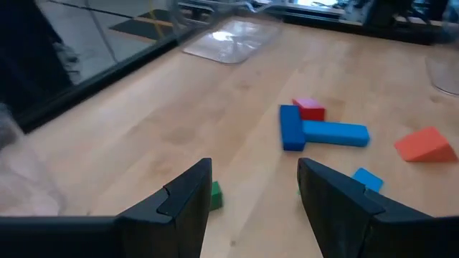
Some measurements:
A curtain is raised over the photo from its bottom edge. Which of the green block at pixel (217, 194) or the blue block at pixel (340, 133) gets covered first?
the green block
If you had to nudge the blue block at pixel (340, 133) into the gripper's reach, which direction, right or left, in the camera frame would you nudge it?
left
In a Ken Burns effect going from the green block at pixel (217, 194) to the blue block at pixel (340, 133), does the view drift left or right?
right
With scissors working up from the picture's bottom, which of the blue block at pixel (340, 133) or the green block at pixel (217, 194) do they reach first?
the green block
